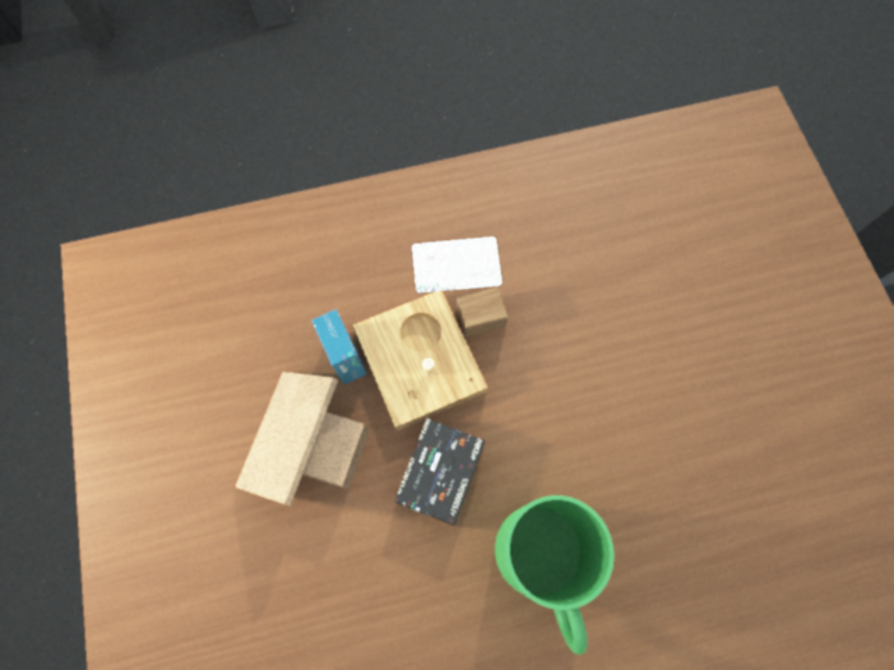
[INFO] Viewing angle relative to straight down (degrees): 19°
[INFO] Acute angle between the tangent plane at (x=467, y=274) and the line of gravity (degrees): 90°
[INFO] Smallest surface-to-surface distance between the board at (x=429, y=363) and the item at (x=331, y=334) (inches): 0.2 in
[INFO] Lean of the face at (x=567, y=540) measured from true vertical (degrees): 89°
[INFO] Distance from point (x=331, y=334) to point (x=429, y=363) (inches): 3.6 in
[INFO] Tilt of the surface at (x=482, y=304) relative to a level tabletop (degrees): 0°
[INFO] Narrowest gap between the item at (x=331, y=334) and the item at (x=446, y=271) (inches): 3.2 in
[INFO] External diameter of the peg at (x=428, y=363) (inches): 0.4 in
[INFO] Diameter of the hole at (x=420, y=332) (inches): 1.6 in
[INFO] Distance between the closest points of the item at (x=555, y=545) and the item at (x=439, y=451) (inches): 1.5 in
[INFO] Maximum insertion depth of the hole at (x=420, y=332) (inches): 0.5 in
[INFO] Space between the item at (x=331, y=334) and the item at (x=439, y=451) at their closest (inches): 3.0 in
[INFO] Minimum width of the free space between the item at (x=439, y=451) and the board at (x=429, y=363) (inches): 0.2 in
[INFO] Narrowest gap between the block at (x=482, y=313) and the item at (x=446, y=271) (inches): 0.5 in
